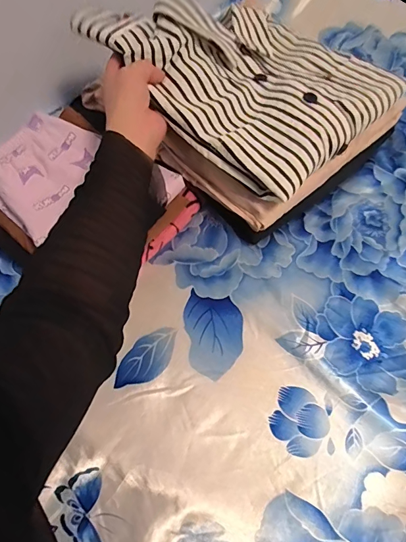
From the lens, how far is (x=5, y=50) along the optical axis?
23.01 inches

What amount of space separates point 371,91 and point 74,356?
0.467 meters

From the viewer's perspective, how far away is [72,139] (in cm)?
55.5

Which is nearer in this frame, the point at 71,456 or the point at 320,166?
the point at 71,456

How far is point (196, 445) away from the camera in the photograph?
15.79 inches

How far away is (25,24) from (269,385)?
0.605 metres

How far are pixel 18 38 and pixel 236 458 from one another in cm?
63.7

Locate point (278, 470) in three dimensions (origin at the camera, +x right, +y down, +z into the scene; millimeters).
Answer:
(75, 200, 386)

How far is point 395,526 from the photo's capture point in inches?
14.52

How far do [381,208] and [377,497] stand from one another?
35.8 cm

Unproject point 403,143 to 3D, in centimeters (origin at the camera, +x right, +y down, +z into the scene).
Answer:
(30.2, -19.3, 59.2)

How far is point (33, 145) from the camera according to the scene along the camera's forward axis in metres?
0.551

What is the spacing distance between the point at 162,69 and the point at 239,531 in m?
0.520

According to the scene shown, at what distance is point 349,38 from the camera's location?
74.0 cm

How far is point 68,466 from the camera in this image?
1.385 feet

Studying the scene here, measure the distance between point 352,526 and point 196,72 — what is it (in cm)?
53.7

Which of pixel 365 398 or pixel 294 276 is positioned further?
pixel 294 276

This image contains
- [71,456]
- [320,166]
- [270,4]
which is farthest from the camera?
[270,4]

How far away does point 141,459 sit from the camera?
39.4 centimetres

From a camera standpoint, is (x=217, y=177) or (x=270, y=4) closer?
(x=217, y=177)

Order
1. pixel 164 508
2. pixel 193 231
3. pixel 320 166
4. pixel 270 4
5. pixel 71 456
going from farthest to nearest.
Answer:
pixel 270 4, pixel 193 231, pixel 320 166, pixel 71 456, pixel 164 508

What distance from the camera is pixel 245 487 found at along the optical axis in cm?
38.0

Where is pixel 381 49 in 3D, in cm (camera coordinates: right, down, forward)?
(31.9, -39.5, 70.9)
